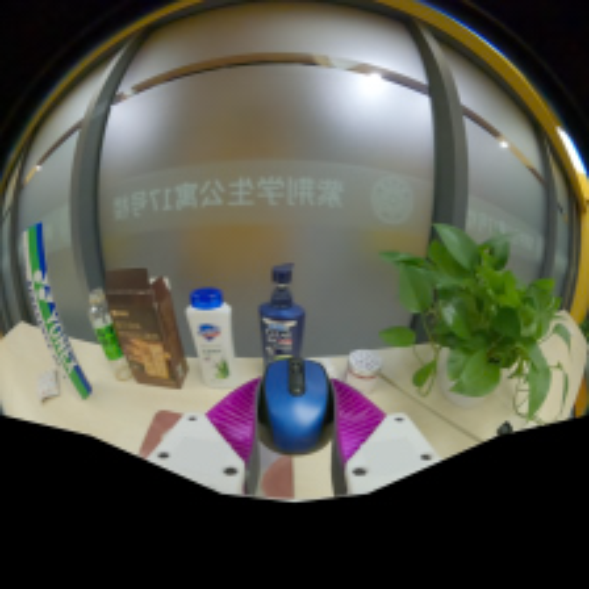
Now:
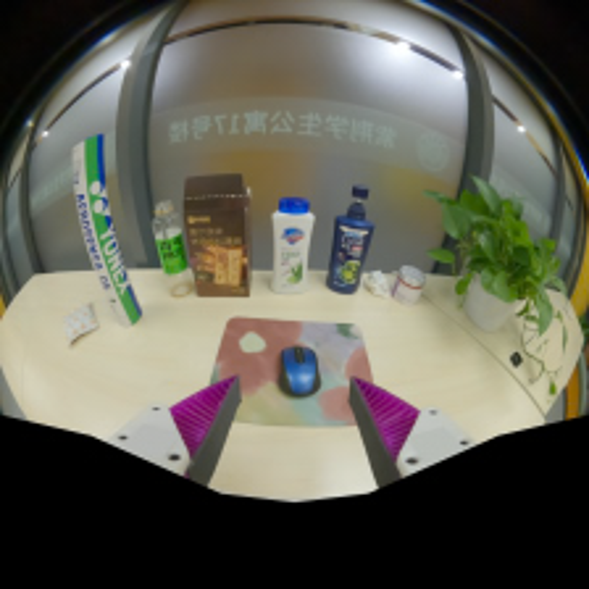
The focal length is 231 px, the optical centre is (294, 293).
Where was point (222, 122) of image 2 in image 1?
[156, 197]
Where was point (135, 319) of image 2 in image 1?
[85, 395]
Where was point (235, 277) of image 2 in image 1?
[162, 370]
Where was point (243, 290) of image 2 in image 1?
[173, 382]
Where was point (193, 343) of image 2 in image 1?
[126, 429]
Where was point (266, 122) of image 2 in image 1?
[197, 194]
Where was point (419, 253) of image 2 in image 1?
[387, 323]
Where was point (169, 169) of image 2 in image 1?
[116, 247]
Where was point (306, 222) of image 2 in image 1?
[221, 316]
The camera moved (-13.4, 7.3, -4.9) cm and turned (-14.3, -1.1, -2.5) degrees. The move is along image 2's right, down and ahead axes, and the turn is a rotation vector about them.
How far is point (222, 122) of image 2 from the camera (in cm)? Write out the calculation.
Match in image 1: (156, 197)
Lens distortion: too large to triangulate
Estimated depth ≈ 42.4 cm
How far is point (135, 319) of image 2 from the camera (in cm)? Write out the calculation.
Match in image 1: (85, 395)
Lens distortion: too large to triangulate
Estimated depth ≈ 39.7 cm
